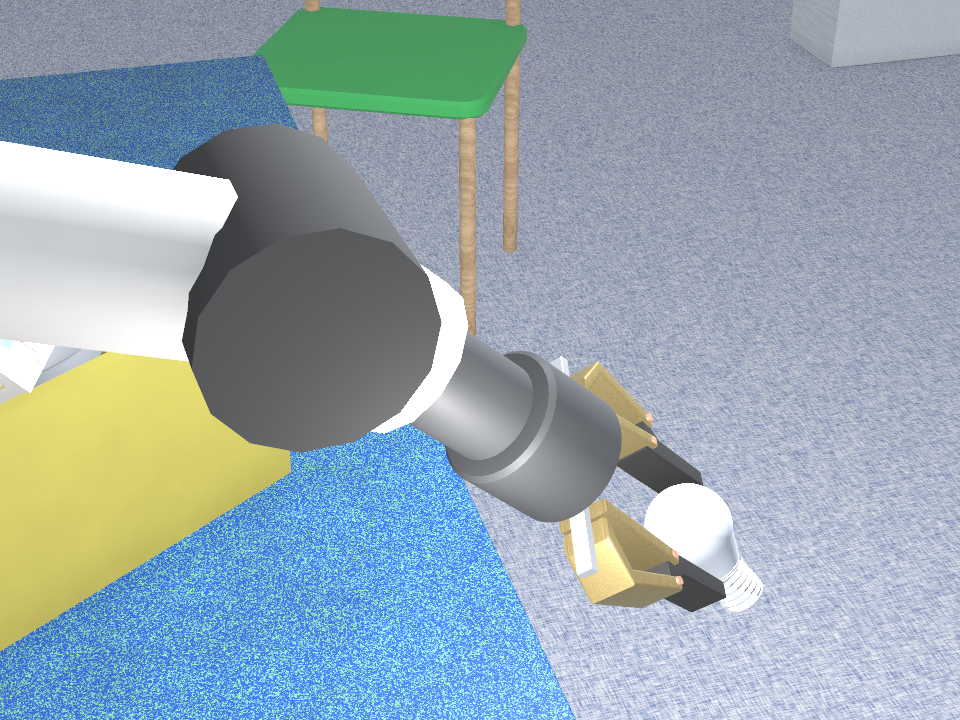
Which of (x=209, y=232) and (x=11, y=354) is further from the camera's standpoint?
(x=11, y=354)

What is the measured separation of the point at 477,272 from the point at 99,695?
6.174ft

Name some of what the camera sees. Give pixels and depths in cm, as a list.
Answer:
- bulb (704, 539): 75.4 cm

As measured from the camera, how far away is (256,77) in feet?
6.068

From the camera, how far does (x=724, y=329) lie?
8.382 feet

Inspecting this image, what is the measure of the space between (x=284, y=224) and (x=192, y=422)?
515 mm

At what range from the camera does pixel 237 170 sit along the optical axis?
0.566 metres

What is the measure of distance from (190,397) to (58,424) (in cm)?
10.9

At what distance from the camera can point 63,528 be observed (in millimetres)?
950

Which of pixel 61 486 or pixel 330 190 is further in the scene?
pixel 61 486

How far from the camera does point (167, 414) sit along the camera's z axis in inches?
38.89

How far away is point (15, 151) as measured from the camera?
525mm

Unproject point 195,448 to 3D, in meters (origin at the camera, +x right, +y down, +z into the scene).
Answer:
(-0.205, 0.064, 1.022)

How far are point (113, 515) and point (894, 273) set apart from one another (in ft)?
6.772

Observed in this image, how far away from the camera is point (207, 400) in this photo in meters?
0.536

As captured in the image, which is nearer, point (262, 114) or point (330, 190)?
point (330, 190)

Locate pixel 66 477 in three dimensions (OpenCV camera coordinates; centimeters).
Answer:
(-27.2, 7.7, 93.6)

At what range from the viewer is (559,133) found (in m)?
3.319
